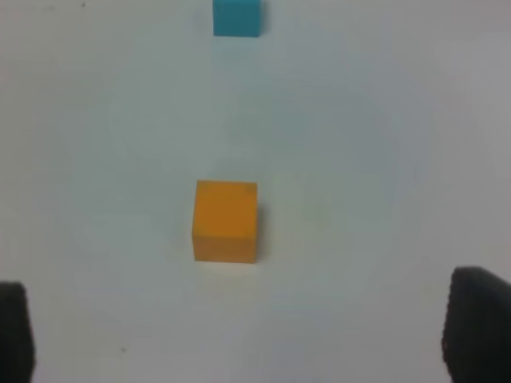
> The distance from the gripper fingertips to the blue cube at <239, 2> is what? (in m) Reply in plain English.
It measures 0.396 m.
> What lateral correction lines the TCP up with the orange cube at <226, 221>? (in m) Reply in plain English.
That's 0.012 m right.
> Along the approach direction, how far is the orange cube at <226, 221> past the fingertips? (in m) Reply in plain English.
About 0.214 m along the axis.
